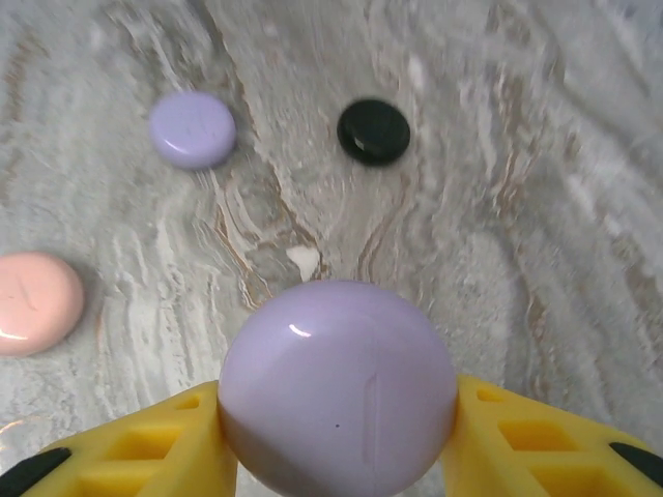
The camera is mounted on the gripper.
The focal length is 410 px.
The answer for where the black round disc is vertically in the image relative to the glossy lilac round plastic case at pixel (337, 385) is up.
Judged by distance to the camera, the black round disc versus the glossy lilac round plastic case at pixel (337, 385) is farther.
